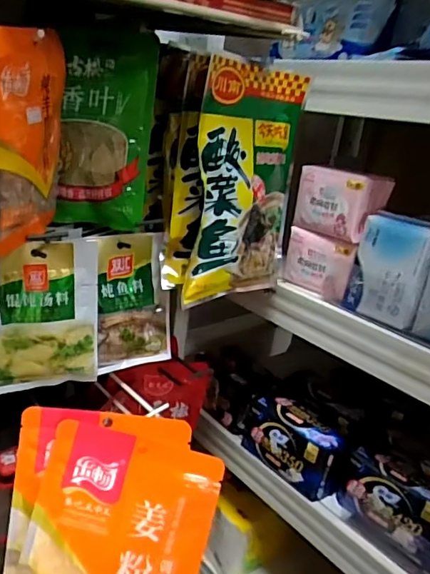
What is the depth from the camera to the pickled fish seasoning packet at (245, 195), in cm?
59.7
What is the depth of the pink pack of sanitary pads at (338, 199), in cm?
67.6
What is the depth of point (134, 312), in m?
0.612
